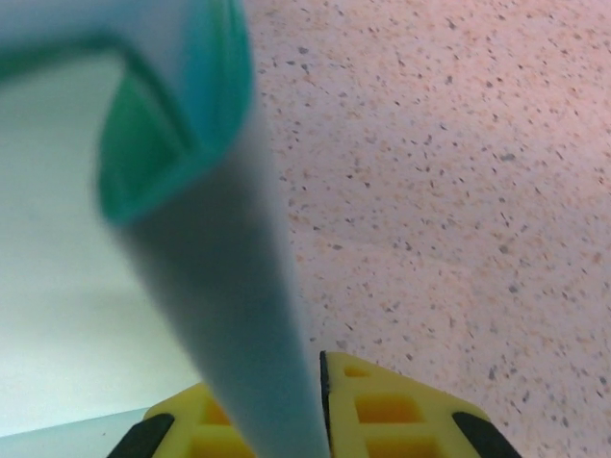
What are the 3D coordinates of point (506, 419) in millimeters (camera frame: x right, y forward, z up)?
(80, 147, -75)

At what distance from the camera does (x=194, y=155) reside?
0.516 feet

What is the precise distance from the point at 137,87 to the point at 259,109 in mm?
53

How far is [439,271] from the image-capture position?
0.159 metres

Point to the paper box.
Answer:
(219,286)

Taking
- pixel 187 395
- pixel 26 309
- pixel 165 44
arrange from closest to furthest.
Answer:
1. pixel 187 395
2. pixel 26 309
3. pixel 165 44

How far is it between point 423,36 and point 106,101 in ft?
0.502

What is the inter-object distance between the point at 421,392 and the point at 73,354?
0.130 m

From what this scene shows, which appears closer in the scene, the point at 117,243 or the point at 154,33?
the point at 117,243

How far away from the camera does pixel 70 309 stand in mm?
143

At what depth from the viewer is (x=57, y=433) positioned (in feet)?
0.436

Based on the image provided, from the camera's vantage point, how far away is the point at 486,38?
190 millimetres

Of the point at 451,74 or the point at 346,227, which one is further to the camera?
the point at 451,74

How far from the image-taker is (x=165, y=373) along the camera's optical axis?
14.0cm

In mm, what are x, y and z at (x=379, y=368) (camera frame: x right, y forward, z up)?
(16, 79, -30)

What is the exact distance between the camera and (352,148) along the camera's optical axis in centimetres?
16.9

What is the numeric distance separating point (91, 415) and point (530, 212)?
19.7cm

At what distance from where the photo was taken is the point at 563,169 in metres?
0.175
